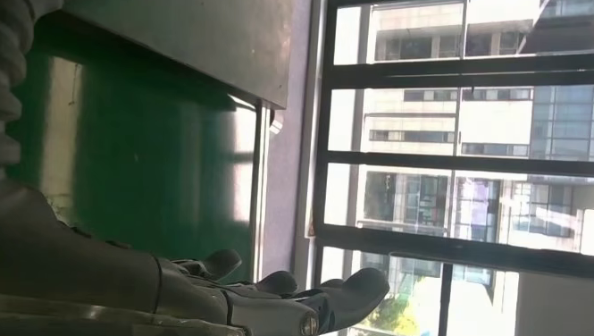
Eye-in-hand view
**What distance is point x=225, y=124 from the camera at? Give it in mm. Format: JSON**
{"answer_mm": 633}

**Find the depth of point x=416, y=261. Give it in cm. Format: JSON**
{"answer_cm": 244.9}

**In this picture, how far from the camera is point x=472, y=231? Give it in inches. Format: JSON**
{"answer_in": 93.1}

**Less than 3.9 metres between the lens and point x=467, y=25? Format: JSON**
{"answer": true}

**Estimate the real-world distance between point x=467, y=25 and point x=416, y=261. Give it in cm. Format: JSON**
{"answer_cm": 151.5}

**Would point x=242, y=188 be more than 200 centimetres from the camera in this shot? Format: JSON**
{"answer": false}

